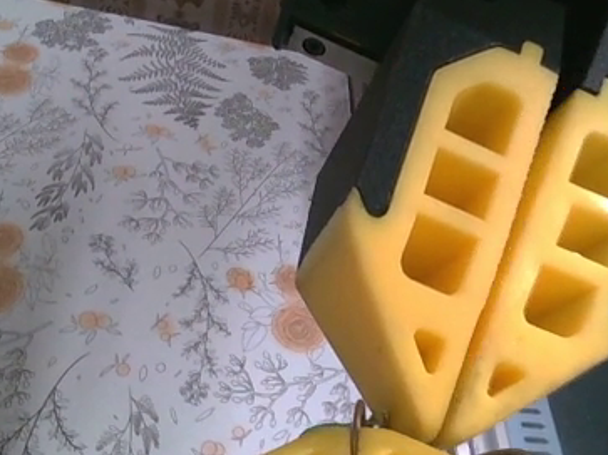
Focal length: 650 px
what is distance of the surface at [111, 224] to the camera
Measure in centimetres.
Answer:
approx. 48.4 cm
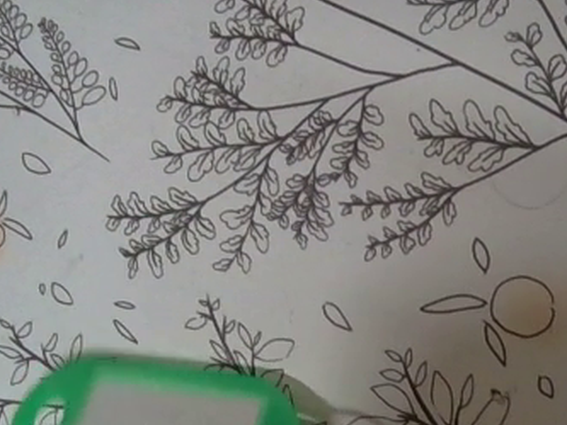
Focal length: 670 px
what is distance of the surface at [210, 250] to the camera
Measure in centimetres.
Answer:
approx. 11.0 cm
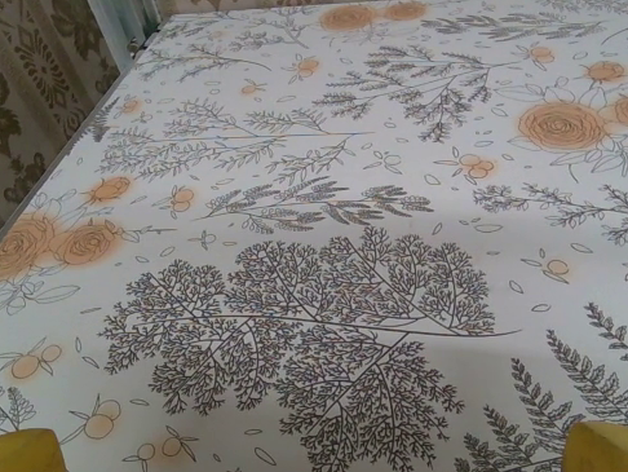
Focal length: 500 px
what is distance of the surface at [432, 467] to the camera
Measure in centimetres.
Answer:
approx. 15.3 cm
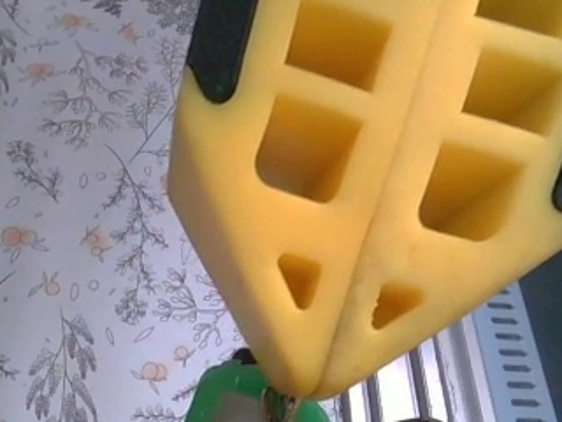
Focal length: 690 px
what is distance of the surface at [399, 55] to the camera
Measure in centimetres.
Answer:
approx. 7.7 cm
